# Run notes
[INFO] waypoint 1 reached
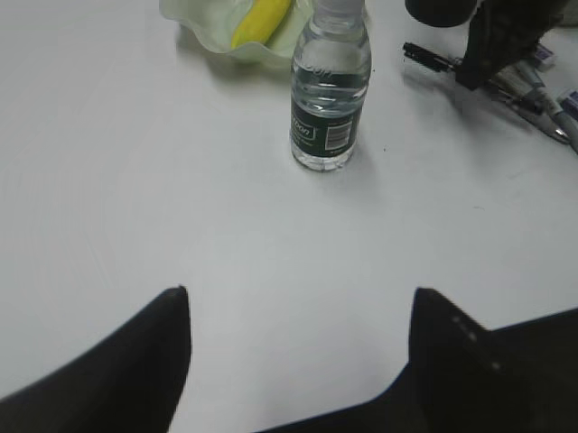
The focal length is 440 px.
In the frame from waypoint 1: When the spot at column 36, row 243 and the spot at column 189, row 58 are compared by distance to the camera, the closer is the spot at column 36, row 243.
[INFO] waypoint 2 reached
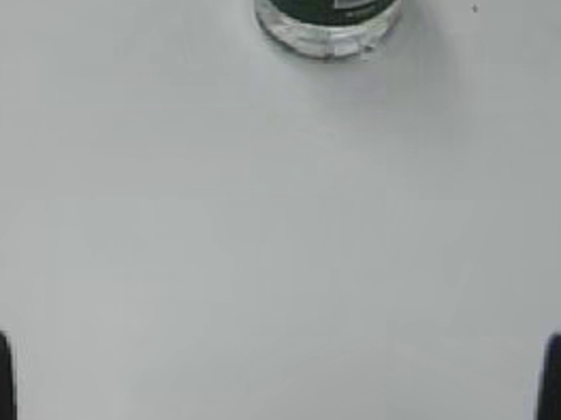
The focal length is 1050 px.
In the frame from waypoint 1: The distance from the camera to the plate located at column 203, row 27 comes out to 18.8 inches.
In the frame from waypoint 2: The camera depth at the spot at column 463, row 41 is 15.9 inches.
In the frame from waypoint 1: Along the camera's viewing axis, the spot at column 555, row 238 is 14.5 inches out.
